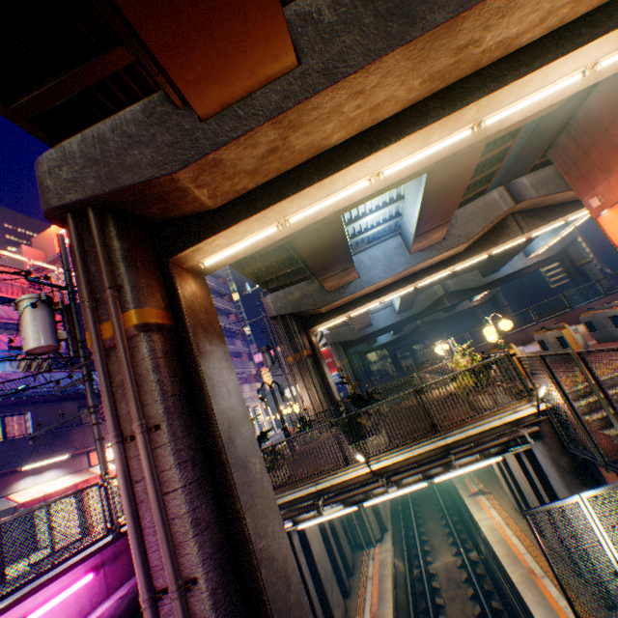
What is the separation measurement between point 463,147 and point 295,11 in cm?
472

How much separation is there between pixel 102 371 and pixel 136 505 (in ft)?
8.01

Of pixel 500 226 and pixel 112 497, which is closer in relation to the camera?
pixel 112 497

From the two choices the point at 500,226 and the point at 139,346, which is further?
the point at 500,226

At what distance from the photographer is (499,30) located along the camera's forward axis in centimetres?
570

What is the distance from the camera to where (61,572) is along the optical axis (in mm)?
5656

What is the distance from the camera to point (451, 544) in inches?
637

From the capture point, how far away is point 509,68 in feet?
20.5

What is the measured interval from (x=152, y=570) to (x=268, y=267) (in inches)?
549

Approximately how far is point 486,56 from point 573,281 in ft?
141

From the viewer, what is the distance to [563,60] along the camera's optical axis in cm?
613

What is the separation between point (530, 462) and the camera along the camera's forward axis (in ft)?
31.5

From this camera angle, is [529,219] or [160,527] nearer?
[160,527]

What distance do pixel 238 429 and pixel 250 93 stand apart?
22.8 ft

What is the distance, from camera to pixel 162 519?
504 cm

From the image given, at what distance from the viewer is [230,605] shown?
16.9 feet

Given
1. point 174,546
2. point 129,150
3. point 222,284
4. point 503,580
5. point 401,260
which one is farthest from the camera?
point 222,284

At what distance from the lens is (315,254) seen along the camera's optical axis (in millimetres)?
13703

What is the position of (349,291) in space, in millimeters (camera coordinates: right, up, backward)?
(2472, 1102, -19062)

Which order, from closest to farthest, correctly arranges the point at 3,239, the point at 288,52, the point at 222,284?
the point at 288,52 → the point at 222,284 → the point at 3,239

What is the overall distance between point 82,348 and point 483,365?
1151 cm

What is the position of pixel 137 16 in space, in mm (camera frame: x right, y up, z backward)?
(-2392, 4077, -4312)

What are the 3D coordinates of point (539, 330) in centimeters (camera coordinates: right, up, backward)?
(869, -82, -1166)
